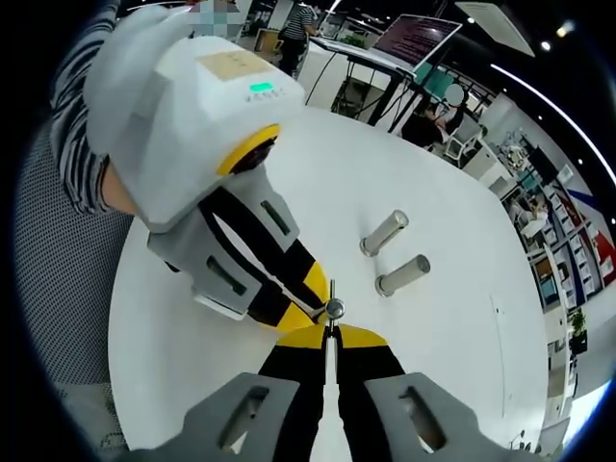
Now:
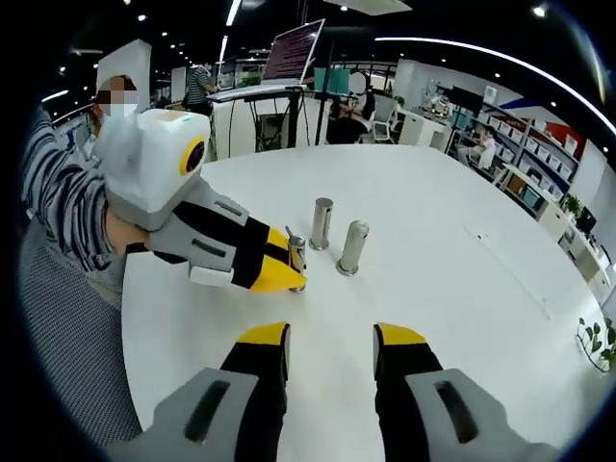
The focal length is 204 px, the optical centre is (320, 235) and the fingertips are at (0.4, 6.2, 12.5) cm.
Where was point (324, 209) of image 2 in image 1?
[398, 225]
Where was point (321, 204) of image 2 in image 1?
[398, 218]
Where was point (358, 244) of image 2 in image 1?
[412, 275]
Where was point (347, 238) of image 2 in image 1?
[405, 265]
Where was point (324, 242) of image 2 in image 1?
[376, 250]
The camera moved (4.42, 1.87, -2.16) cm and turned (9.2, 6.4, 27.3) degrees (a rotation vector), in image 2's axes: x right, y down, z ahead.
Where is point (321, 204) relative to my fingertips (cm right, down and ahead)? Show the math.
Same point in image 1: (398, 218)
Lens distortion: small
Corrected for the turn = (398, 218) rotated by (-9.2, -6.4, -27.3) degrees = (365, 222)
Parallax in x = 365 - 321 = 44 px
Pixels from centre = 365 - 320 = 45 px
Depth = (focal length * move right - pixels from centre * move ahead) / parallax = (204 * 4.42 - 45 * (-2.16)) / 44 = (901.68 - (-97.2)) / 44 = 998.88 / 44 = 22.7 cm
Right of the camera = (x - centre x) * depth / focal length = (321 - 320) * 22.7 / 204 = 0.1 cm
Down from the camera = (y - centre y) * depth / focal length = (204 - 235) * 22.7 / 204 = -3.4 cm
Offset = (right, down, depth) - fingertips = (0.1, -3.4, 22.7) - (0.4, 6.2, 12.5) = (-0.3, -9.6, 10.2) cm
Is that point where the fingertips would close? no
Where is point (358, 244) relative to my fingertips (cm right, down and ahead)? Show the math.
Same point in image 1: (412, 275)
Lens distortion: too large to triangulate
Depth by eye ≈ 20.1 cm
Right of the camera = (x - centre x) * depth / focal length = (358 - 320) * 20.1 / 204 = 3.7 cm
Down from the camera = (y - centre y) * depth / focal length = (244 - 235) * 20.1 / 204 = 0.9 cm
Offset = (right, down, depth) - fingertips = (3.7, 0.9, 20.1) - (0.4, 6.2, 12.5) = (3.3, -5.3, 7.6) cm
Is that point where the fingertips would close? no
